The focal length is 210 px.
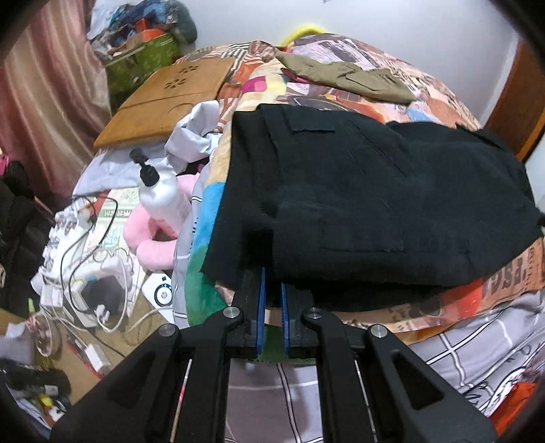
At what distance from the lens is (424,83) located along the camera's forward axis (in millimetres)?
470

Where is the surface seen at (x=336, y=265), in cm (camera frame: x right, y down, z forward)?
(3.0, 2.2, 9.5)

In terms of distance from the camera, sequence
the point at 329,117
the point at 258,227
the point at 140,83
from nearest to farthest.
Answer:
the point at 258,227
the point at 329,117
the point at 140,83

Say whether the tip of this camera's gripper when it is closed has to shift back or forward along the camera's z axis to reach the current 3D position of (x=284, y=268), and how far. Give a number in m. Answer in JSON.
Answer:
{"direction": "back", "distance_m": 0.035}

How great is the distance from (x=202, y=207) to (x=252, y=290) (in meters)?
0.101

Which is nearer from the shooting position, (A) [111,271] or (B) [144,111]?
(A) [111,271]

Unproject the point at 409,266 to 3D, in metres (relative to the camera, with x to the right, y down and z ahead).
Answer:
(0.074, 0.025, 0.094)

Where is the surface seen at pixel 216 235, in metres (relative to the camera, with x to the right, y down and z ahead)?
(-0.037, 0.010, 0.134)

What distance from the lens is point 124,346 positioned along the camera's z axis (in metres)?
0.246

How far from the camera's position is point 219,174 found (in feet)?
0.598

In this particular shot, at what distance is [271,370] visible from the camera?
175mm

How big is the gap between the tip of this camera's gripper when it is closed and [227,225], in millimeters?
44

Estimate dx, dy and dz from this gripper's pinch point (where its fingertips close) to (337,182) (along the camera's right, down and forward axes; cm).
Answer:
(4.6, -6.1, 1.3)

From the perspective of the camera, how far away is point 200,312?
0.129 m

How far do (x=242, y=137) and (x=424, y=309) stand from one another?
0.719 feet

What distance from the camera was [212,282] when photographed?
132 millimetres

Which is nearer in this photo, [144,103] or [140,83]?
[144,103]

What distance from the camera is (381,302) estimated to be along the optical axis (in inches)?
4.69

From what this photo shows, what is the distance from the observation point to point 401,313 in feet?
0.432

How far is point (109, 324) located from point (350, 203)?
42.2 centimetres

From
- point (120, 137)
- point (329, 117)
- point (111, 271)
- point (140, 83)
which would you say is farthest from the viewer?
point (140, 83)

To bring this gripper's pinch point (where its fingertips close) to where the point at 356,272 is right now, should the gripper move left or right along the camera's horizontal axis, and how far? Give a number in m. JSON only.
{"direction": "right", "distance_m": 0.041}

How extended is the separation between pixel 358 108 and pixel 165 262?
436mm

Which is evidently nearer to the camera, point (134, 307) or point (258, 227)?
point (258, 227)

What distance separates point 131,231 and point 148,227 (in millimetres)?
35

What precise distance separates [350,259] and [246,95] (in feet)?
0.934

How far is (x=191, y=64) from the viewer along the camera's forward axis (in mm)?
606
